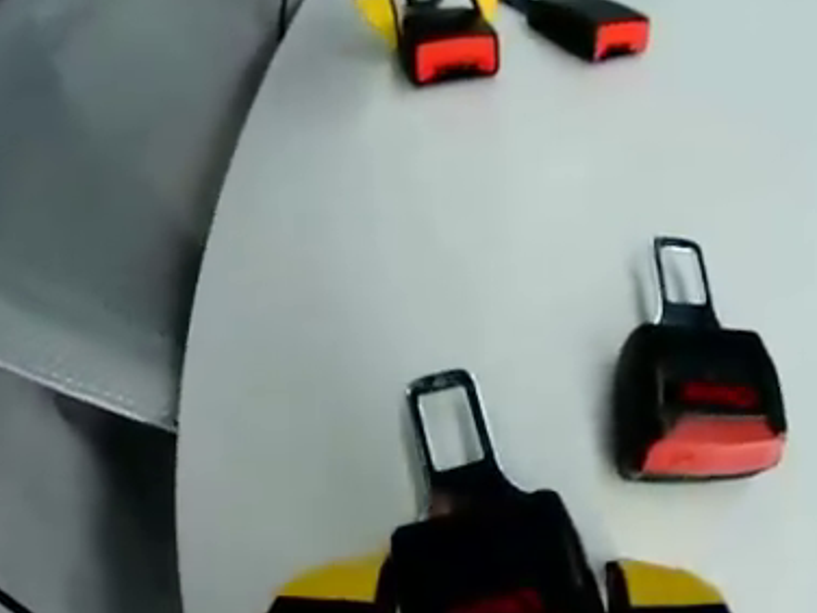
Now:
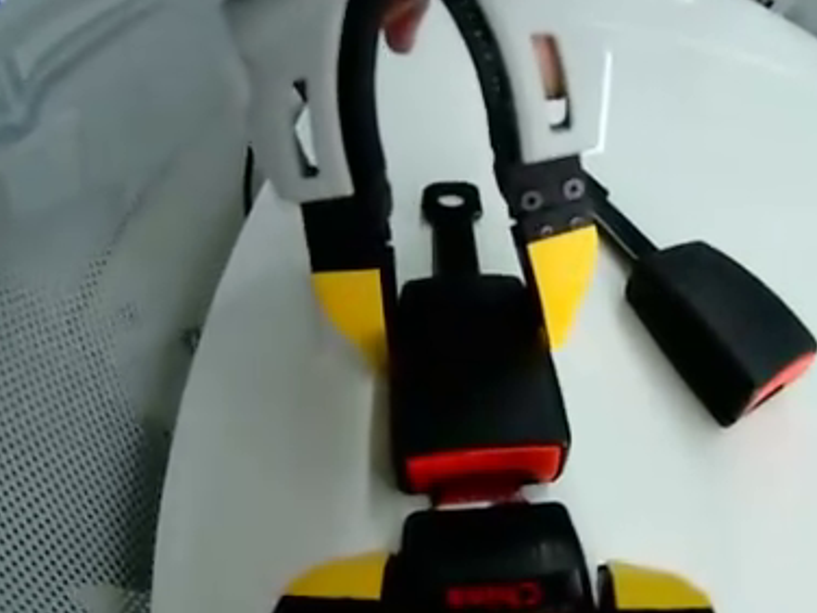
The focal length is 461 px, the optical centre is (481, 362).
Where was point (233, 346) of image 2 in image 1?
[286, 77]
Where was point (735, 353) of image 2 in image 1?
[583, 17]
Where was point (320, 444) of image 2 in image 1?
[346, 92]
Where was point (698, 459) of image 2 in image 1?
[577, 75]
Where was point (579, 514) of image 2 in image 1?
[500, 92]
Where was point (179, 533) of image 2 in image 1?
[251, 149]
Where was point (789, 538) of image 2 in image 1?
[654, 109]
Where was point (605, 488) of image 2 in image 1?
[516, 83]
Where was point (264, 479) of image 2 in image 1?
[311, 111]
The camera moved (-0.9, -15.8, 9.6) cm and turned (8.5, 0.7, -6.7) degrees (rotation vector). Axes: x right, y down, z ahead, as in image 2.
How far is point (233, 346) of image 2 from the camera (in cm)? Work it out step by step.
Match in image 1: (286, 77)
Lens distortion: too large to triangulate
Depth: about 17.1 cm
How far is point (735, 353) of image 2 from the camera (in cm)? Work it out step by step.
Match in image 1: (583, 17)
Lens distortion: too large to triangulate
Depth: about 14.2 cm
